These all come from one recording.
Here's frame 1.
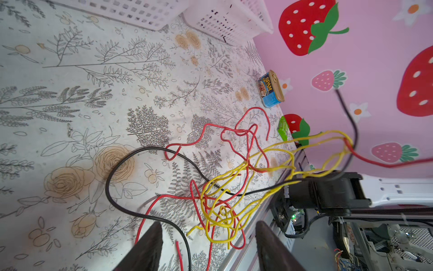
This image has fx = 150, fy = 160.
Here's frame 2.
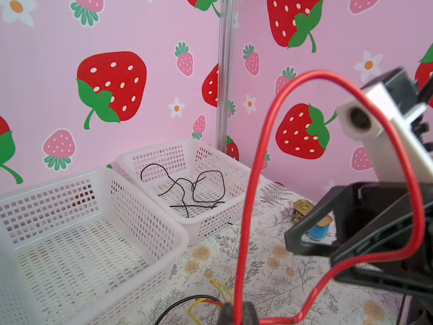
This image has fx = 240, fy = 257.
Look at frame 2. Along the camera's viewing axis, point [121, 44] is 651 mm out.
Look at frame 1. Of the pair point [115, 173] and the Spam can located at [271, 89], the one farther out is the Spam can located at [271, 89].
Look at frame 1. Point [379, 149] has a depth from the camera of 503 mm.
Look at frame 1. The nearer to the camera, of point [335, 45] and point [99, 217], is point [99, 217].
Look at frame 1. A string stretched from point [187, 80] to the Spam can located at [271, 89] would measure 300 mm.
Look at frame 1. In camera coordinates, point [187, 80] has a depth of 280 mm.
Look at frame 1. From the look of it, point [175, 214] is 197 mm from the camera.
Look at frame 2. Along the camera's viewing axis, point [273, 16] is 719 mm out.
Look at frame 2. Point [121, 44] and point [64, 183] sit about 350 mm from each other.
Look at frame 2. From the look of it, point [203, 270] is 482 mm from the camera.
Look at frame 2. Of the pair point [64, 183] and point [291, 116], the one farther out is point [291, 116].
